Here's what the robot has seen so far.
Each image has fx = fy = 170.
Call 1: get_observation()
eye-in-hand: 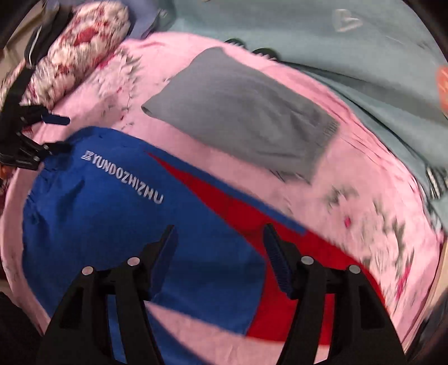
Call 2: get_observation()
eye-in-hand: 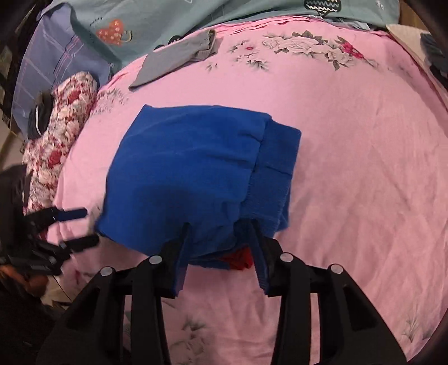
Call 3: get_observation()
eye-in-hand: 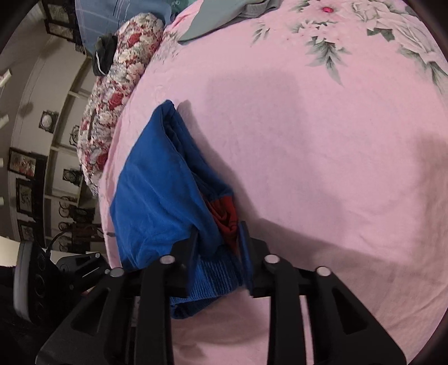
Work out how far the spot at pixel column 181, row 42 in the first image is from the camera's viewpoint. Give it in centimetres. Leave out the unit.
28.0

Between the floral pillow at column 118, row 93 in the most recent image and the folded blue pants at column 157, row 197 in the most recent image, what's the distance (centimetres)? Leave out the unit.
63.5

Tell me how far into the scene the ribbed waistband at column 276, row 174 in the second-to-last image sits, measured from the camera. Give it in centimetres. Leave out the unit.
13.0

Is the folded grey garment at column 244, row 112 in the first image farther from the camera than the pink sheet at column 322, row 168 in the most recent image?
Yes.

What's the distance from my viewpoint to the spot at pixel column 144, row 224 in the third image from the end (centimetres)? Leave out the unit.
16.0

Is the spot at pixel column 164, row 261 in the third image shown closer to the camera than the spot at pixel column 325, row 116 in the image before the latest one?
Yes.

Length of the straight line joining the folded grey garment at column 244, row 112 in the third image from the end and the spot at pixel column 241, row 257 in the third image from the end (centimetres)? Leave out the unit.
16.8

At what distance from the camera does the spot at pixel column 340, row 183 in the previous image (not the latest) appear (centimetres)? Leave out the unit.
13.9

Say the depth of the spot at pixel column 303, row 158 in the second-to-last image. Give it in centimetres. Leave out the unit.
16.5

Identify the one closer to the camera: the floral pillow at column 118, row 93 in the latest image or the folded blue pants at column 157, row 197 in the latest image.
folded blue pants

